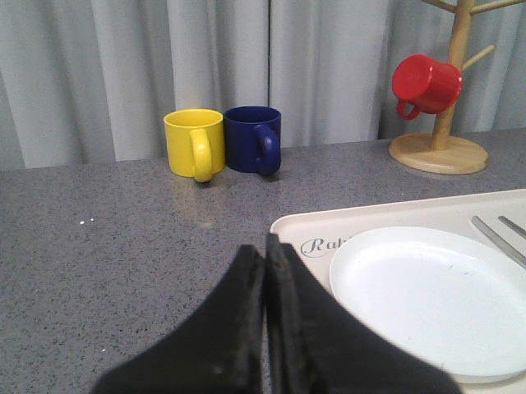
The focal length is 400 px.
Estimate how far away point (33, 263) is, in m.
0.42
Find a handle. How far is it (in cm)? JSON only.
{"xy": [198, 135], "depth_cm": 56.0}
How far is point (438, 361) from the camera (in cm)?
31.0
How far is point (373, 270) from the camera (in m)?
0.41
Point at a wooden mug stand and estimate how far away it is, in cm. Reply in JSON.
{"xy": [439, 152], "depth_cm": 64.9}
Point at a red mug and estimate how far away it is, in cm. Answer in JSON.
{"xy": [428, 84], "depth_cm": 53.4}
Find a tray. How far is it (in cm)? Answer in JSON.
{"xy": [316, 234], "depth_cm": 46.5}
